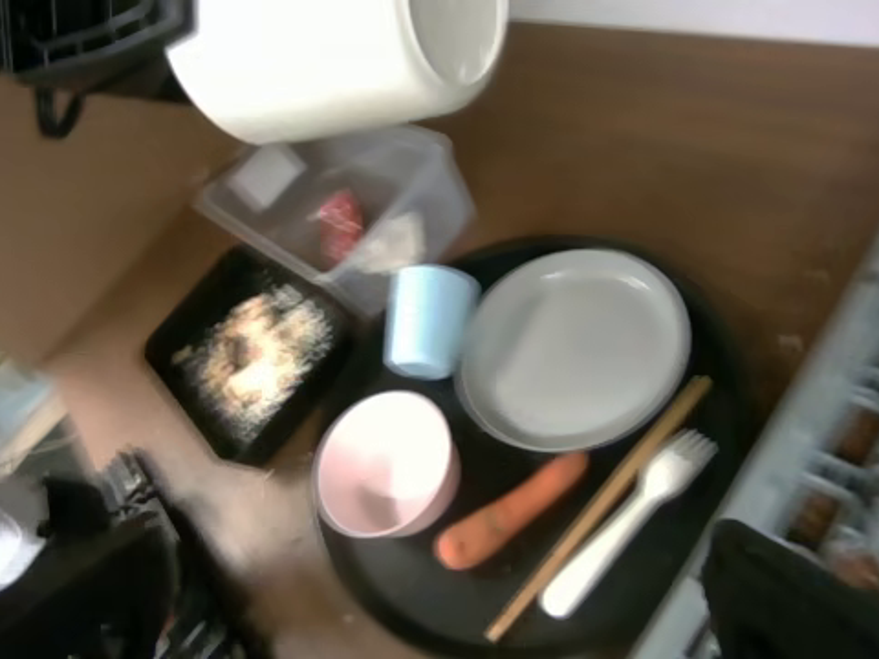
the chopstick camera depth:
43.0 cm.
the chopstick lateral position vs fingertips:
19.0 cm to the right.
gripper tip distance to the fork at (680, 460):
35.7 cm.
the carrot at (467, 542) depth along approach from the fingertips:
25.0 cm.
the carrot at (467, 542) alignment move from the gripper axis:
2.3 cm to the right and 24.4 cm down.
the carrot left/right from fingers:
2.3 cm to the right.
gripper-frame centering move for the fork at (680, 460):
16.7 cm to the right and 17.9 cm down.
